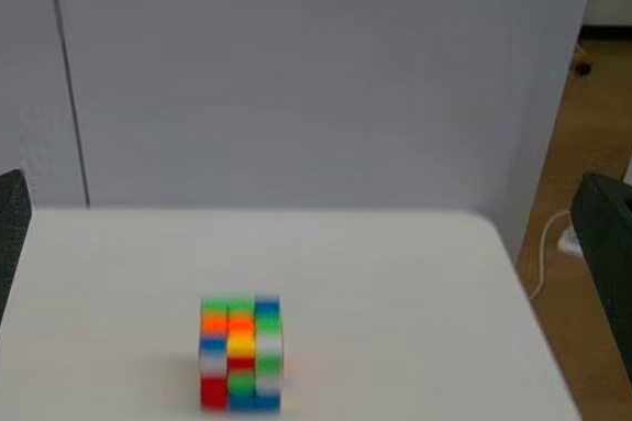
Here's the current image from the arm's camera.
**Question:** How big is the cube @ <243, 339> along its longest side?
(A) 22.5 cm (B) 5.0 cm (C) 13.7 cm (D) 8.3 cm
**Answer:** D

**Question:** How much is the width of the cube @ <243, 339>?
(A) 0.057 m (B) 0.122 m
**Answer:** A

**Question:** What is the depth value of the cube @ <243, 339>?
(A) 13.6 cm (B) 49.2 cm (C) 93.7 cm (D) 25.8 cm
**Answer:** B

